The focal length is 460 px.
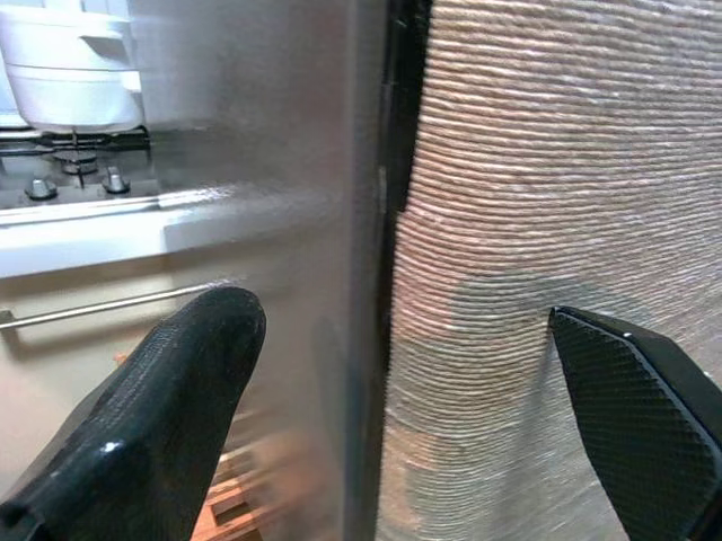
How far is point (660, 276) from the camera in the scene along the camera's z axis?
114mm

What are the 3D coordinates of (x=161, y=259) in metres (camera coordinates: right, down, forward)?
(-0.231, -0.018, 0.529)

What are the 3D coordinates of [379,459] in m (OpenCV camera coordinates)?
(0.005, 0.053, 0.133)

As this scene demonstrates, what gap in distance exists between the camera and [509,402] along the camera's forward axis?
0.115 m

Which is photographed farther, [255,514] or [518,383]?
[255,514]

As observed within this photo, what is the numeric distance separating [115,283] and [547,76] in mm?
542

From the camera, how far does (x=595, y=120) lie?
0.267ft

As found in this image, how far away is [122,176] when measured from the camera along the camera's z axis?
1.964ft

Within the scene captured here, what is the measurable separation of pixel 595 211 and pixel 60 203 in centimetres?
58.5

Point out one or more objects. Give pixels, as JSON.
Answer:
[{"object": "metal side wall", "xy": [260, 169]}]

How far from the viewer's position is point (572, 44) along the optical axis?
0.073 m

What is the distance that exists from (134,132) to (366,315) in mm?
805

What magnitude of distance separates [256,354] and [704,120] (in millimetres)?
105

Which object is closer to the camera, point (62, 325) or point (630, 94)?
point (630, 94)

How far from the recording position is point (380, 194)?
0.314 ft

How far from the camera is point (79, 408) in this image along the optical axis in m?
0.062

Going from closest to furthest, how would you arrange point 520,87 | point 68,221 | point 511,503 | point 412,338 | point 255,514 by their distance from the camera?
point 520,87, point 412,338, point 511,503, point 255,514, point 68,221

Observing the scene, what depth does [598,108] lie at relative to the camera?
0.081 m
